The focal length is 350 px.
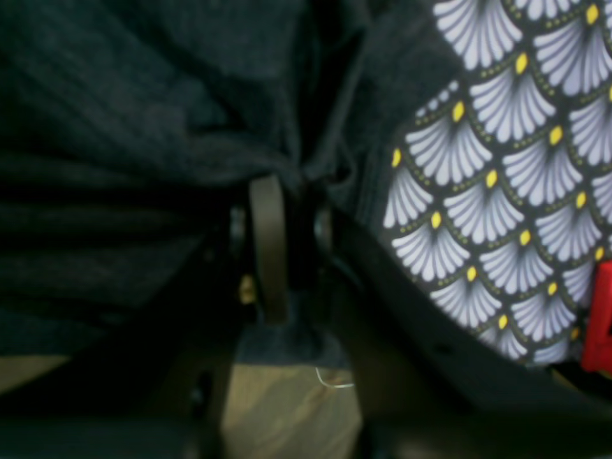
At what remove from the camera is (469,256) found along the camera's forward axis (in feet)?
0.469

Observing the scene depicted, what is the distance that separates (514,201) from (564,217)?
0.024m

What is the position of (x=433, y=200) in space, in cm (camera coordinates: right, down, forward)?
(4.8, -1.1, 13.3)

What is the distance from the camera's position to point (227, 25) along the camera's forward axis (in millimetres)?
91

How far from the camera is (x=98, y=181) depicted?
102 mm

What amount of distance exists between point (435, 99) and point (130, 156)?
99 mm

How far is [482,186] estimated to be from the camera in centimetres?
13.4

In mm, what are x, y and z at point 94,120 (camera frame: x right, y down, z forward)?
(-57, -30, 92)

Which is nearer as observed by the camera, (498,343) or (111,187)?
(111,187)

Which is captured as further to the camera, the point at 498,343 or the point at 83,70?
the point at 498,343

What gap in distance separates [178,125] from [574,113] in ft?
0.450

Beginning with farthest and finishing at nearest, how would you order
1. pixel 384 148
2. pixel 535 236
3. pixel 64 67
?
pixel 535 236, pixel 384 148, pixel 64 67

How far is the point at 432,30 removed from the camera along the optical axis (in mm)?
109

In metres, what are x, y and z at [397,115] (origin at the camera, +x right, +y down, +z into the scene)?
(0.029, -0.036, 0.112)

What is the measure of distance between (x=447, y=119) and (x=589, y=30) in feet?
0.182

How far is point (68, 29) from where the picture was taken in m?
0.086

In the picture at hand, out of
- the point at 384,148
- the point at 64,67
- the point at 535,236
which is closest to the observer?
the point at 64,67

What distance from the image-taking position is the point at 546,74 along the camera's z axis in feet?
0.406

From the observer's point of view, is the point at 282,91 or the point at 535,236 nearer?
the point at 282,91

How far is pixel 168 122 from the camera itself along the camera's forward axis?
0.097 metres

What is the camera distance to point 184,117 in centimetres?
9.9

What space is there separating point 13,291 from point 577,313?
22.3cm

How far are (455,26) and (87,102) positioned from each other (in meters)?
0.114
